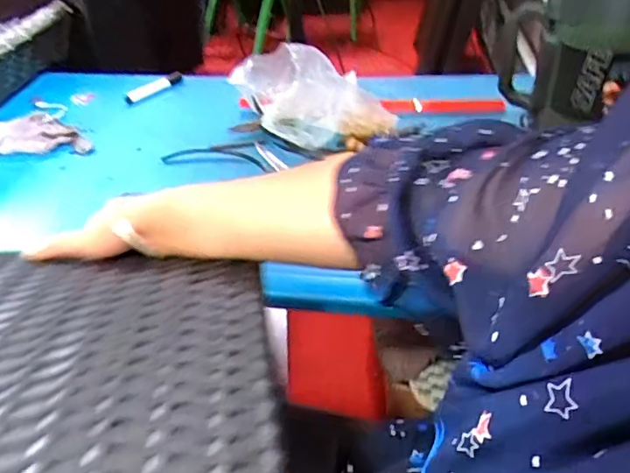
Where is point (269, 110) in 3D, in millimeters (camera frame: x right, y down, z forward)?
(-85, -238, 1009)

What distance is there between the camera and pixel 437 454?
0.276 m

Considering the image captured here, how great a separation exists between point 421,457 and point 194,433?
195 mm

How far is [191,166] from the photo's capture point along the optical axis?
2.904ft

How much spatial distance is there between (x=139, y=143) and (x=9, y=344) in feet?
1.876

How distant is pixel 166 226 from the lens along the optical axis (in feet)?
1.505

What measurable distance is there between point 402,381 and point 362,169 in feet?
2.256

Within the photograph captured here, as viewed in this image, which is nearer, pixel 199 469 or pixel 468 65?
pixel 199 469

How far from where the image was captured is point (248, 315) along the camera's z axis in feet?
1.234

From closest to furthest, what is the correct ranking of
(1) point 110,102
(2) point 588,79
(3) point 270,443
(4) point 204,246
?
(3) point 270,443, (4) point 204,246, (2) point 588,79, (1) point 110,102

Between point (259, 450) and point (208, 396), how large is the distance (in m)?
0.052

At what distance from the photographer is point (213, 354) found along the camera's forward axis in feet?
1.111

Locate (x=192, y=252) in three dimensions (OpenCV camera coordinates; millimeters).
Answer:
(-106, 14, 461)

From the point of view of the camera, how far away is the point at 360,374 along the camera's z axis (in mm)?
1186

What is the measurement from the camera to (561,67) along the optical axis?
0.621 m

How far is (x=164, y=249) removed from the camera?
1.523ft

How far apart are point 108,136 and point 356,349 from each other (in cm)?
65.3

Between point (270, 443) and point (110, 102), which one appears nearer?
point (270, 443)

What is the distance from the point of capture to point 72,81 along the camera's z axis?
1.169 m

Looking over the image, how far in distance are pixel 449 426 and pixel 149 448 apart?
153 millimetres

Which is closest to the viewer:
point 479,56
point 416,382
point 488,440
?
point 488,440

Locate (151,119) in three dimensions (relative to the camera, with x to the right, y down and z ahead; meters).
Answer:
(-0.315, -0.225, 1.027)

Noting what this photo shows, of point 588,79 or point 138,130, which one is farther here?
point 138,130
